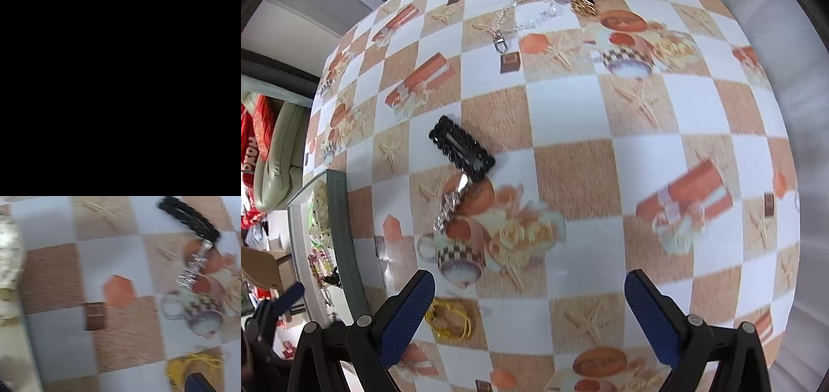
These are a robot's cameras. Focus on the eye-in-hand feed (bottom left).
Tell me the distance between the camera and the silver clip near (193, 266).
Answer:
It's roughly 0.228 metres from the lens.
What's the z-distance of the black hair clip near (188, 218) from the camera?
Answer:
I'd say 0.241 metres.
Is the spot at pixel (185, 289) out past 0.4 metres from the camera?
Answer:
No.
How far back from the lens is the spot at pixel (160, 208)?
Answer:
That's 0.244 metres.
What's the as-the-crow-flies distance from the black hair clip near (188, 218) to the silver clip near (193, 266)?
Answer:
About 0.057 metres, straight-line.
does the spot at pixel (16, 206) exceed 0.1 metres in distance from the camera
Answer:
Yes.
